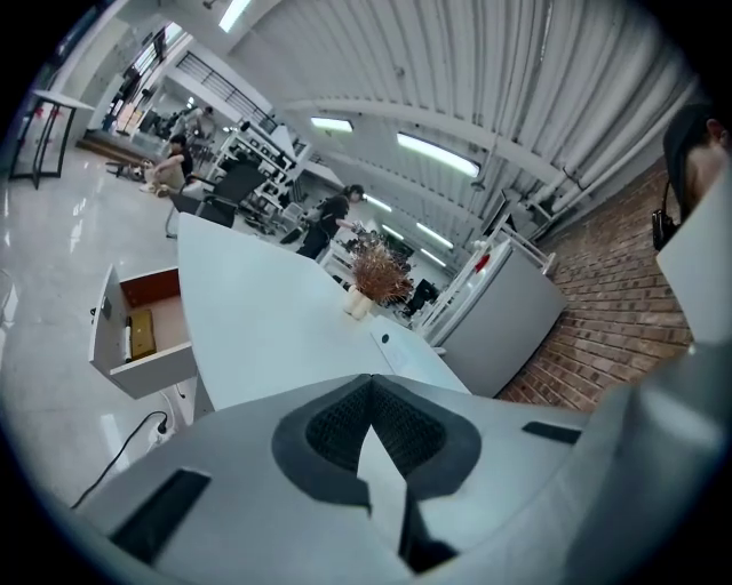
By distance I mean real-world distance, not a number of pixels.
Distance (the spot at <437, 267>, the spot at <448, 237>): 0.91 m
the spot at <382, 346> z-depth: 0.47 m
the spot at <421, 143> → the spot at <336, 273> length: 2.08 m
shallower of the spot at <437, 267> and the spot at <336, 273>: the spot at <336, 273>
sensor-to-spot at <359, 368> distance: 0.33 m
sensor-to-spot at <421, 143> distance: 1.84 m
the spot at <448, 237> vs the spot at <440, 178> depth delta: 1.39 m
